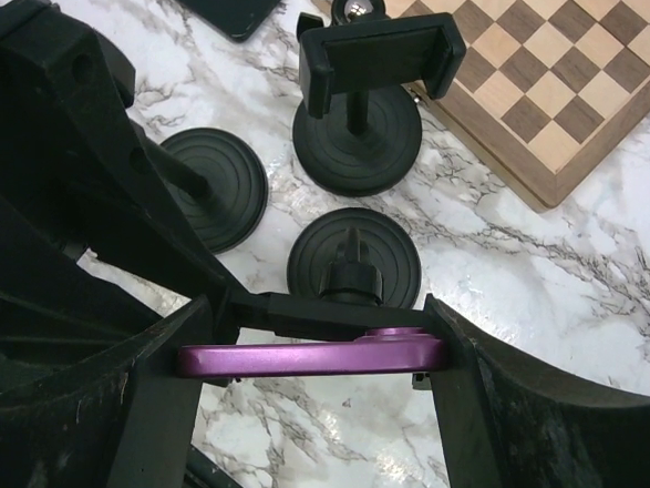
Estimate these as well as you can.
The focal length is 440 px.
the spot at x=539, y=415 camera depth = 62 mm
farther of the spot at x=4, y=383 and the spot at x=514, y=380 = The spot at x=4, y=383
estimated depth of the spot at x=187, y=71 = 404 mm
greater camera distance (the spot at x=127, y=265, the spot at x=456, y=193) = The spot at x=456, y=193
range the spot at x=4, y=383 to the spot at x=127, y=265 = 307 mm
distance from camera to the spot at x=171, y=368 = 111 mm
